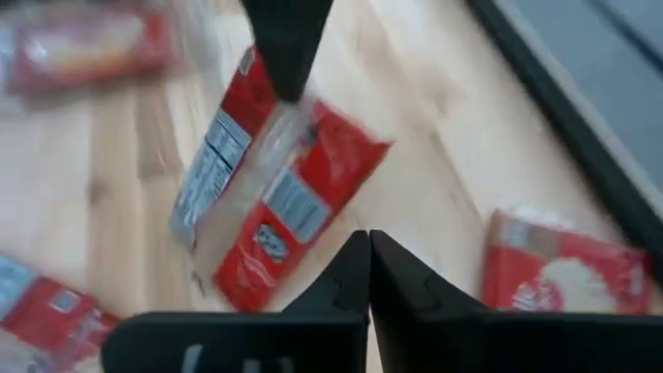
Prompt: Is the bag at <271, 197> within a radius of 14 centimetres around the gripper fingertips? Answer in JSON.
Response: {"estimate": true}

